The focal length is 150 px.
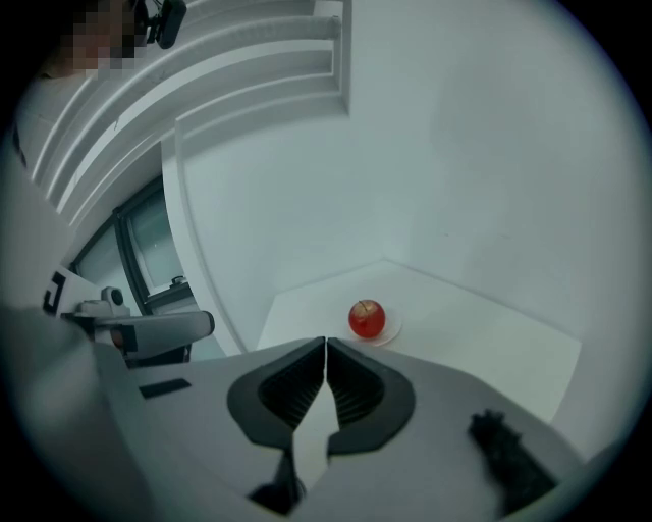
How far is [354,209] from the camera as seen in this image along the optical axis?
72.5cm

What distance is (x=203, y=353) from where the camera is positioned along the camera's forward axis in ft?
3.29

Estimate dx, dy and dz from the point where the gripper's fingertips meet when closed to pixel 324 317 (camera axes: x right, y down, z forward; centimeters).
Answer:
(-0.2, 12.1, 34.2)

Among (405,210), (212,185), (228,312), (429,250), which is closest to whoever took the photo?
(429,250)

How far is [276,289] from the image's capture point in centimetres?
74.5

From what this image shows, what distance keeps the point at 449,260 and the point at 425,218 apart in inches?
6.06

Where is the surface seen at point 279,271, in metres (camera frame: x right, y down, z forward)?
(-0.234, 0.056, 0.732)

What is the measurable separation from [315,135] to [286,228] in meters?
0.49

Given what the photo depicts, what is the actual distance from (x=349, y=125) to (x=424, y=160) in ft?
1.71

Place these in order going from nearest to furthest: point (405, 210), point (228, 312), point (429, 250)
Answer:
point (429, 250)
point (405, 210)
point (228, 312)

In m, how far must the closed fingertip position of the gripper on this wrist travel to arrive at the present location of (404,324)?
0.31

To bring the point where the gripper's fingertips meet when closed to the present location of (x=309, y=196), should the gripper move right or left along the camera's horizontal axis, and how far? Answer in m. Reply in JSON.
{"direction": "left", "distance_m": 0.079}

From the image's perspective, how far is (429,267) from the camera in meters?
0.49

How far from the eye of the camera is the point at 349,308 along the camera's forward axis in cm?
46.0

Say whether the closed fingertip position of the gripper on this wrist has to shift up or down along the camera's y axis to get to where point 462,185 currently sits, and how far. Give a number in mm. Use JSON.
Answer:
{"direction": "up", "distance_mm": 234}

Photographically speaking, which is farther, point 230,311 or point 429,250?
point 230,311

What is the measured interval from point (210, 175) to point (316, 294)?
0.77 metres

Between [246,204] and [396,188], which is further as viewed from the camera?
[246,204]

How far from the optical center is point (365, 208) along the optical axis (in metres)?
0.73

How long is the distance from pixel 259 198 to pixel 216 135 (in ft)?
1.47

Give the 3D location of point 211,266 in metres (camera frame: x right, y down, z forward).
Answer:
(-0.594, 0.033, 0.679)

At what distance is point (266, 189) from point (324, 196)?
0.902 ft

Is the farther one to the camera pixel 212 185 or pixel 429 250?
pixel 212 185

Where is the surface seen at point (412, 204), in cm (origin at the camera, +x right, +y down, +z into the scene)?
(29.5, -19.5, 48.1)

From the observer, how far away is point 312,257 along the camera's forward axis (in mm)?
741

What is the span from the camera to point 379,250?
0.78 meters

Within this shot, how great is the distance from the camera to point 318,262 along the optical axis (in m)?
0.75
